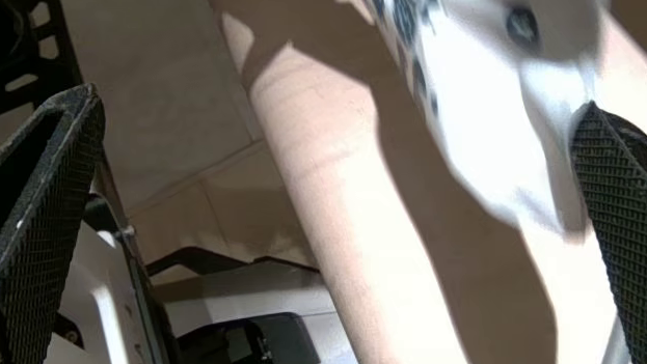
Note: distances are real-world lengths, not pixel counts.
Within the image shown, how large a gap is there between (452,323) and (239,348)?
1.980 feet

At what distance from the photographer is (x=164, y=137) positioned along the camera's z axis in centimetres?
131.9

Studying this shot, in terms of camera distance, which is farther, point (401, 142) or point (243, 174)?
point (243, 174)

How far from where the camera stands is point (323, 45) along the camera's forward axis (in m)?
0.418

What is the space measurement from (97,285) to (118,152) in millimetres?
964

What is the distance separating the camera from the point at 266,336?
0.863 meters

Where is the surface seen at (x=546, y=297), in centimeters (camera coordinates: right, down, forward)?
(10.2, 5.3, 32.3)

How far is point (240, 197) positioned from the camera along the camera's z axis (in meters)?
1.205

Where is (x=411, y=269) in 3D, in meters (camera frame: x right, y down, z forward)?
(0.043, 0.043, 0.343)

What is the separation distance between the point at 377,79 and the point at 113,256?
9.19 inches

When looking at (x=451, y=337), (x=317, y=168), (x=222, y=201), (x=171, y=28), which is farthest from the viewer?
(x=171, y=28)

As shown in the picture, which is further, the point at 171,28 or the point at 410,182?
the point at 171,28

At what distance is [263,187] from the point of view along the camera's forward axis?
3.952 feet

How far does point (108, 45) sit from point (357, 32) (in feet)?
3.944

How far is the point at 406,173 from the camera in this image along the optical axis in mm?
367

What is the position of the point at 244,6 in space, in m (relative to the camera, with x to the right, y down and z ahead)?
(-0.055, -0.121, 0.451)

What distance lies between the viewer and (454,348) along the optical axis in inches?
12.68

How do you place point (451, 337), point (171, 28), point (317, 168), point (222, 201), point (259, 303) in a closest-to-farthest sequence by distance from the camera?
point (451, 337), point (317, 168), point (259, 303), point (222, 201), point (171, 28)

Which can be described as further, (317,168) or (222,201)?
(222,201)

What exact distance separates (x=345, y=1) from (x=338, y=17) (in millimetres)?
13

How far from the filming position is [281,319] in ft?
2.839

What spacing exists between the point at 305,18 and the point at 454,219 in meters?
0.169

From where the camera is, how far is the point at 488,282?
332 millimetres
